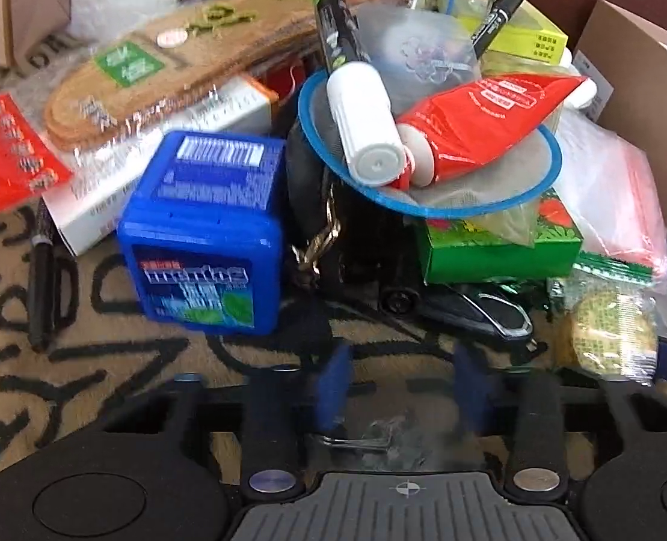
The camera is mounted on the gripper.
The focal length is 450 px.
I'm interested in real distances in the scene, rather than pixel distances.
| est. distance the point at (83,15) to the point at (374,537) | 48.4 centimetres |
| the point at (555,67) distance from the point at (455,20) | 7.8 centimetres |
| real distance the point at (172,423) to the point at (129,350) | 8.6 centimetres |
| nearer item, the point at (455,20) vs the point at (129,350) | the point at (129,350) |
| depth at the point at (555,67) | 21.5 centimetres |
